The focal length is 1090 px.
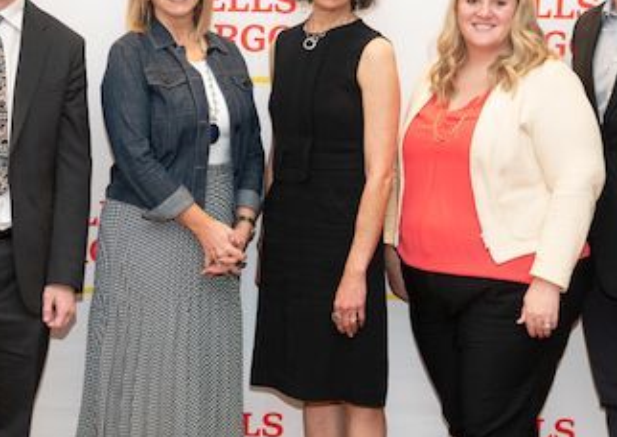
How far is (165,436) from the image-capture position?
287 cm

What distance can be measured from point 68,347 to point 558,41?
1810mm

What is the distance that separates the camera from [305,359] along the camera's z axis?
302 cm

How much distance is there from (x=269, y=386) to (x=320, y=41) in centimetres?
97

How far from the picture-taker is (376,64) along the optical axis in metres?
2.89

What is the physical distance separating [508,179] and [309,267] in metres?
0.58

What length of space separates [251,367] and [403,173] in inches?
27.7

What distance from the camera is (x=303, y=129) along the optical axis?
296 centimetres

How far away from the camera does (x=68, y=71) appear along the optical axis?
281cm

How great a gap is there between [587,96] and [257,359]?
3.79 ft

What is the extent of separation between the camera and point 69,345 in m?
3.41

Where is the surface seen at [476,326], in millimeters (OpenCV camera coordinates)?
(436, 284, 2897)

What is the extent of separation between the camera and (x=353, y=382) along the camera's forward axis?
3020 mm

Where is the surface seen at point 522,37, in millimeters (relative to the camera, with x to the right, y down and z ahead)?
(536, -456, 2817)

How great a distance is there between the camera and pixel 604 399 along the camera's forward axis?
10.7 ft

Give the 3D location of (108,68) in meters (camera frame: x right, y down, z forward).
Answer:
(-0.53, -0.40, 2.88)

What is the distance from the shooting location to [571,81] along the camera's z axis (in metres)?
2.81

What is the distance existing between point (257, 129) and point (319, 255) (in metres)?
0.40
